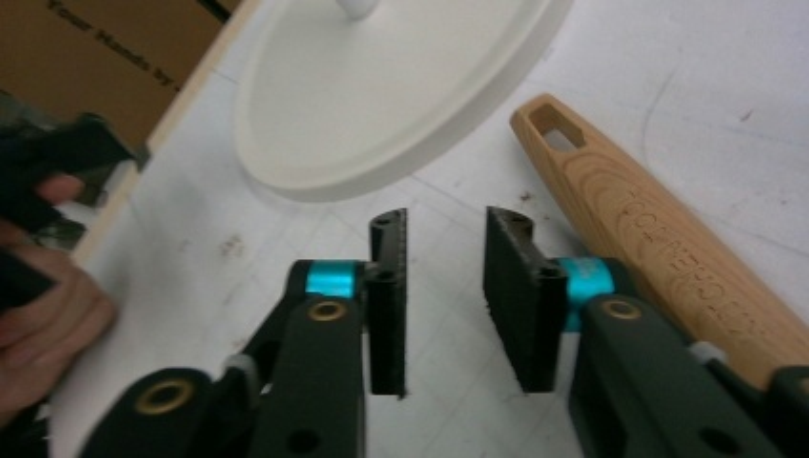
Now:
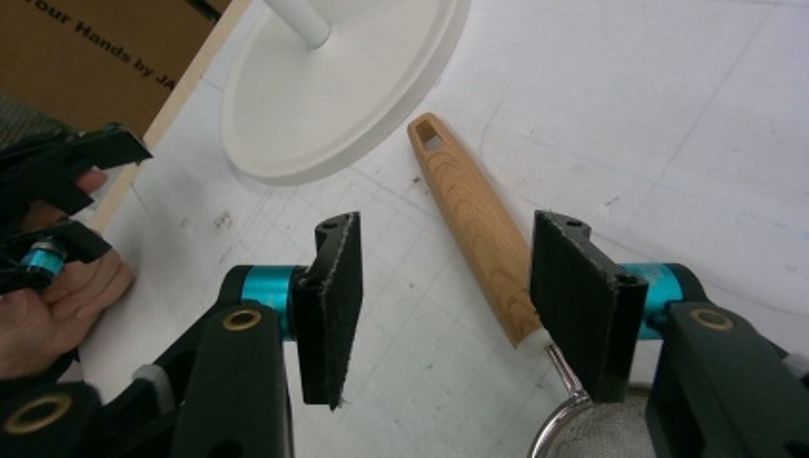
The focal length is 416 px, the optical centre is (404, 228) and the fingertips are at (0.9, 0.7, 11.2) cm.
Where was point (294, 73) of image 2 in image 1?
[332, 52]
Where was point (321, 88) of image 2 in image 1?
[368, 70]
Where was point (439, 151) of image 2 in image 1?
[583, 151]
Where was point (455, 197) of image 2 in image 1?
[630, 225]
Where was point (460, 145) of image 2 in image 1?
[610, 143]
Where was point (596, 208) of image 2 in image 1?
out of view
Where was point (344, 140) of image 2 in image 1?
[405, 137]
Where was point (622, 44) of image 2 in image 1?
out of view
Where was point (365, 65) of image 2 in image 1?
[433, 36]
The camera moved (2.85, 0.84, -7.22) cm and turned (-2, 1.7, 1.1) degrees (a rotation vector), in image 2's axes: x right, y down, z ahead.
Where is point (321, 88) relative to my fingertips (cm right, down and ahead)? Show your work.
Match in image 1: (368, 70)
Lens distortion: small
With the camera's turn undone = (368, 70) rotated by (2, -1.7, -1.1) degrees = (352, 53)
Shift in y = 53 − 88 = -35 px
Pixels from centre = 53 − 228 = -175 px
Depth = (focal length × move down − pixels from centre × move ahead) ÷ shift = (416 × 0.84 − (-175) × (-7.22)) ÷ (-35) = (349.44 − 1263.5) ÷ (-35) = -914.06 ÷ (-35) = 26.1 cm
Right of the camera = (x − centre x) × depth ÷ focal length = (321 − 404) × 26.1 ÷ 416 = -5.2 cm
Down from the camera = (y − centre y) × depth ÷ focal length = (88 − 228) × 26.1 ÷ 416 = -8.8 cm
From the fingertips = (right, down, depth) − fingertips = (-5.2, -8.8, 26.1) − (0.9, 0.7, 11.2) = (-6.1, -9.5, 14.9) cm
Between the fingers? no
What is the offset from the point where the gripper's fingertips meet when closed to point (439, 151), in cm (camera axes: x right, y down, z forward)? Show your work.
Match in image 1: (583, 151)
Lens distortion: small
With the camera's turn undone = (583, 151) rotated by (2, -1.7, -1.1) degrees = (568, 134)
Shift in x = 568 − 439 = 129 px
Pixels from centre = 568 − 404 = 164 px
Depth = (focal length × move right − pixels from centre × move ahead) ÷ shift = (416 × 2.85 − 164 × (-7.22)) ÷ 129 = (1185.6 − (-1184.08)) ÷ 129 = 2369.68 ÷ 129 = 18.4 cm
Right of the camera = (x − centre x) × depth ÷ focal length = (439 − 404) × 18.4 ÷ 416 = 1.5 cm
Down from the camera = (y − centre y) × depth ÷ focal length = (151 − 228) × 18.4 ÷ 416 = -3.4 cm
From the fingertips = (right, down, depth) − fingertips = (1.5, -3.4, 18.4) − (0.9, 0.7, 11.2) = (0.6, -4.1, 7.2) cm
Between the fingers? no
